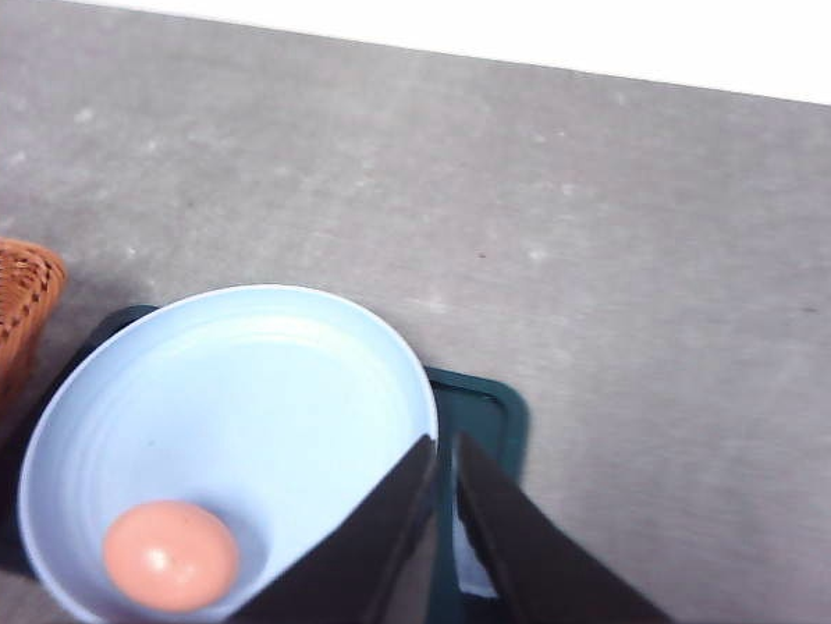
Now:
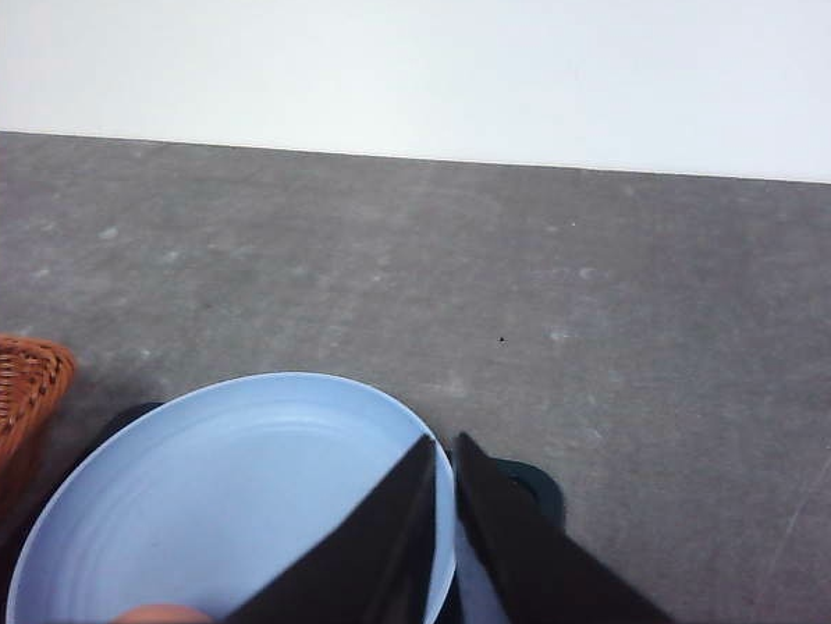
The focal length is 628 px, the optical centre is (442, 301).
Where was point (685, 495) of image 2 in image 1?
[640, 414]
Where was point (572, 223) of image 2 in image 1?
[561, 133]
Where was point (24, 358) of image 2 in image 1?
[13, 262]
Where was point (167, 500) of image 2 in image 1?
[162, 402]
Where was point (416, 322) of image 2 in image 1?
[400, 233]
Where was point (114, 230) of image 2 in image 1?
[89, 113]
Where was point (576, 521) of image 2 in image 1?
[540, 434]
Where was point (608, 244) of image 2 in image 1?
[595, 159]
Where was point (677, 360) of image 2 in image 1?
[647, 284]
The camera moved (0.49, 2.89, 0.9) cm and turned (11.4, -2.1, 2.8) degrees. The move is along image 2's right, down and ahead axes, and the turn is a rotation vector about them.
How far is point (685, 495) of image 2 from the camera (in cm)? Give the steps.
In image 1: (640, 414)
Lens distortion: small
With the camera's turn undone = (640, 414) rotated by (-11.4, 2.1, -2.8) degrees = (687, 541)
Shift in y = 541 - 495 = 46 px
Pixels from centre = 541 - 301 = 240 px
Depth = (focal length * move down - pixels from centre * move ahead) / shift = (628 * 2.89 - 240 * 0.9) / 46 = (1814.92 - 216) / 46 = 1598.92 / 46 = 34.8 cm
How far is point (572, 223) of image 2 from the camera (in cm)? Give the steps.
In image 1: (561, 133)
Lens distortion: small
With the camera's turn undone = (561, 133) rotated by (-11.4, 2.1, -2.8) degrees = (576, 255)
Shift in y = 255 - 223 = 32 px
Pixels from centre = 255 - 301 = -46 px
Depth = (focal length * move down - pixels from centre * move ahead) / shift = (628 * 2.89 - (-46) * 0.9) / 32 = (1814.92 - (-41.4)) / 32 = 1856.32 / 32 = 58.0 cm
